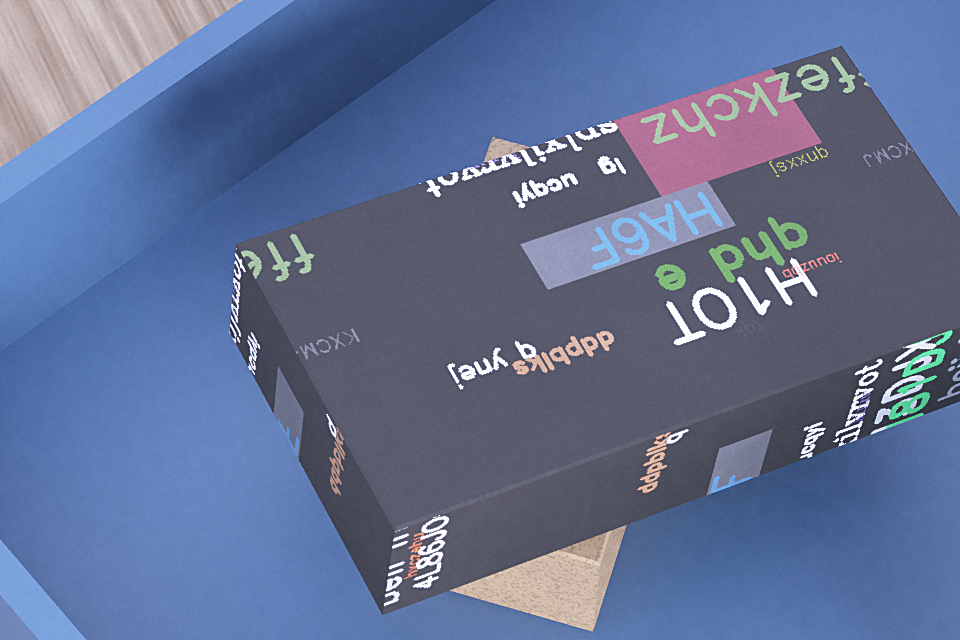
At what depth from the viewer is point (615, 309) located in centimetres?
89.5

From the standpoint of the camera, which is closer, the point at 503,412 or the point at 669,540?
the point at 503,412

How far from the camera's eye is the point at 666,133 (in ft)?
3.051

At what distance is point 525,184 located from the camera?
36.04 inches

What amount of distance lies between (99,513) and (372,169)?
0.429 feet

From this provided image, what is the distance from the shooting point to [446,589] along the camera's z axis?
2.907ft

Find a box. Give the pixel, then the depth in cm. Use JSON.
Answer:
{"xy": [605, 324], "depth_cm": 89.2}

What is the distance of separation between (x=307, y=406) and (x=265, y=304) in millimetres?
28

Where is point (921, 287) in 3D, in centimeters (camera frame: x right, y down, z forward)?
(11.2, -0.8, 90.8)

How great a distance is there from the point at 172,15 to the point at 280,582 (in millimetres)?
186

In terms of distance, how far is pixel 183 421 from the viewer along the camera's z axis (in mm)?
986

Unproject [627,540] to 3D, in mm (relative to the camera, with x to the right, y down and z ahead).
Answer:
(40, 60, 971)

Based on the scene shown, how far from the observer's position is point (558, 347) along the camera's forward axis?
2.907 ft

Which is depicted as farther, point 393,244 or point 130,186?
point 130,186

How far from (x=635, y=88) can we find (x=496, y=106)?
4.1 cm

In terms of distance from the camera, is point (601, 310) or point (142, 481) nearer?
point (601, 310)

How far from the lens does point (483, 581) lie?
3.119ft

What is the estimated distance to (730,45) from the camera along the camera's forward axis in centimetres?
104.6
